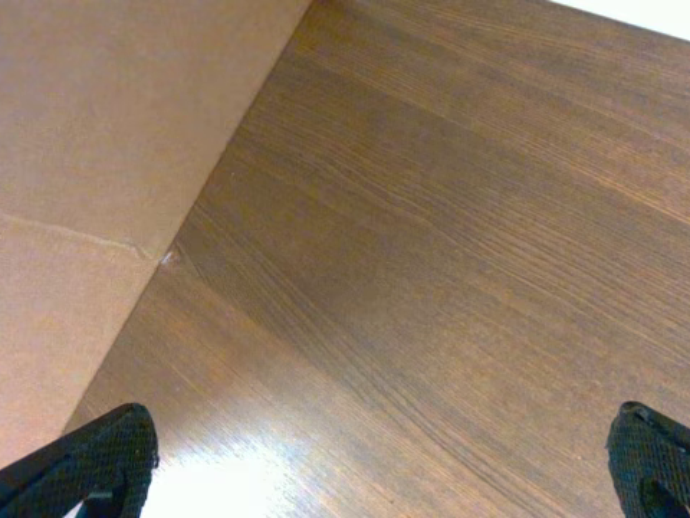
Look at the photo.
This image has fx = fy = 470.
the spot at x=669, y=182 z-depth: 36.4 cm
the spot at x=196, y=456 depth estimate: 49.6 cm
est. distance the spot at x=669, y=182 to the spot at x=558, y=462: 24.9 cm
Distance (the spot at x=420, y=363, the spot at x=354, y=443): 9.7 cm
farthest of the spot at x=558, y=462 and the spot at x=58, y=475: the spot at x=558, y=462
